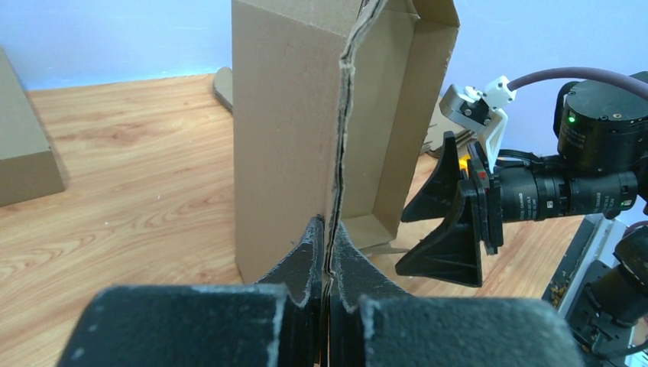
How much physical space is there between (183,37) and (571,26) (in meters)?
0.756

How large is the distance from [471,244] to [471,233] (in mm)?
12

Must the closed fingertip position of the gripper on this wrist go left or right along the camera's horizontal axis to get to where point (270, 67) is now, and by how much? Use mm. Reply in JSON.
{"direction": "left", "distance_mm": 31}

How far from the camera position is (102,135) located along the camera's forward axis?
0.465 meters

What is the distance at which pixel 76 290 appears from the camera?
30.5 centimetres

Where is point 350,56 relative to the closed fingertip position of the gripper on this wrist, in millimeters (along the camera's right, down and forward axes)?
(7, -56, -51)

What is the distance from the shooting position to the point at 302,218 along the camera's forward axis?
0.172m

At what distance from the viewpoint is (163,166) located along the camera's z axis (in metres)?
0.454

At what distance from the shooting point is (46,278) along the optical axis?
12.02 inches

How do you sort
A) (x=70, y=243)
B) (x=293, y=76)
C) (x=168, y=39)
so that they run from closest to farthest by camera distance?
(x=293, y=76), (x=70, y=243), (x=168, y=39)

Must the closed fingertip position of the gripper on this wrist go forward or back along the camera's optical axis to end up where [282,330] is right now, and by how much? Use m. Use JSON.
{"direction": "back", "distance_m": 0.117}

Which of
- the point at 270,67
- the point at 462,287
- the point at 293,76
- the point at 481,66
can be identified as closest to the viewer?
the point at 293,76

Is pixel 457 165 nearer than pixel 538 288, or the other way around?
pixel 457 165

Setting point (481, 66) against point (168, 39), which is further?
point (481, 66)

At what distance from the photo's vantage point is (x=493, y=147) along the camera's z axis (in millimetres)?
279

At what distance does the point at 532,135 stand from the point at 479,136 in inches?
22.77

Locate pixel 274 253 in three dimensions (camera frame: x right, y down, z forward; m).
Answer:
(-0.039, 0.046, 0.230)

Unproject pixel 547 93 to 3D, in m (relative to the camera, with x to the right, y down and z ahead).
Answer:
(0.469, -0.201, 0.705)

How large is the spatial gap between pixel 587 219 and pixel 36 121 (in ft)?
2.970

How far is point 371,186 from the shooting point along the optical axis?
42.4 centimetres

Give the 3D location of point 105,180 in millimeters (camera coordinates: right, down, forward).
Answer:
(-281, -9, 408)

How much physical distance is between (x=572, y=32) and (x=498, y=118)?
0.568m

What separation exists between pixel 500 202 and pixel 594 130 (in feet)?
0.278

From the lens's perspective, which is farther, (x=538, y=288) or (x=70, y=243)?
(x=538, y=288)

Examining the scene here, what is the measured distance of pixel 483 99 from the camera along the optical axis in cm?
27.0

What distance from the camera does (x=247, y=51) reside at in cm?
20.3

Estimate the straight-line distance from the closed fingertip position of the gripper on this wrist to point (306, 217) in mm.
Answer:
22
